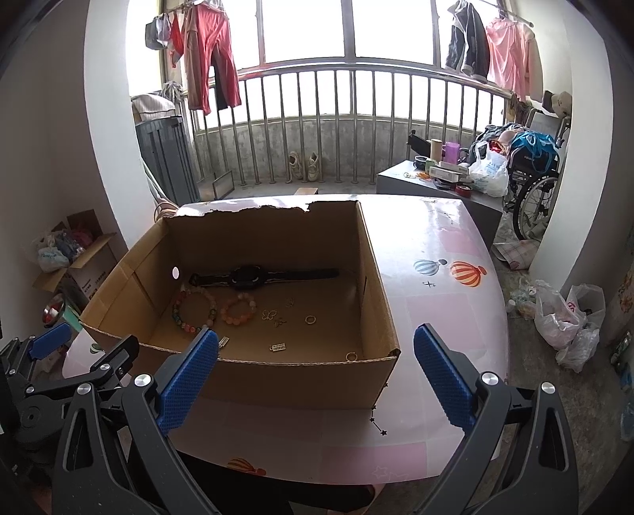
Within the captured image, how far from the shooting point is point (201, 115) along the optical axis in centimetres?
182.1

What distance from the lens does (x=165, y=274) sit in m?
0.33

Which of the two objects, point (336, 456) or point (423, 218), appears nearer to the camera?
point (336, 456)

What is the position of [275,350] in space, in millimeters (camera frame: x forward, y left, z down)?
(267, 46, 102)

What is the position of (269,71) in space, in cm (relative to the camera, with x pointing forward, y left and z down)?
(148.7, 36.2, -153.4)

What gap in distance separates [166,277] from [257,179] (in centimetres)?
201.6

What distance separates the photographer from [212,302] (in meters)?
0.33

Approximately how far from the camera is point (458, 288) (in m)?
0.33

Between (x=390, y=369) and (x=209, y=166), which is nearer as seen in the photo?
(x=390, y=369)

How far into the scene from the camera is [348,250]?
34.9 cm

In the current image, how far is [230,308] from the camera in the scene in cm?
32.0

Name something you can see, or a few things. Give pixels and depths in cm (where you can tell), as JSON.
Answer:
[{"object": "pink balloon-print table", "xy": [443, 285], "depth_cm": 33.4}, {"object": "gold ring", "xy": [310, 319]}]

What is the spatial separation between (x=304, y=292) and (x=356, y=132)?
185.1 centimetres

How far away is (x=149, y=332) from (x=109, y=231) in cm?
100.4

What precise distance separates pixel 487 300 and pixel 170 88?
2.59 metres

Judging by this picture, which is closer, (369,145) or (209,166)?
(369,145)

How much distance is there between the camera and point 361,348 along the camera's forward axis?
0.26m

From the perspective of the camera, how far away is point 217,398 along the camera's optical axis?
0.678ft
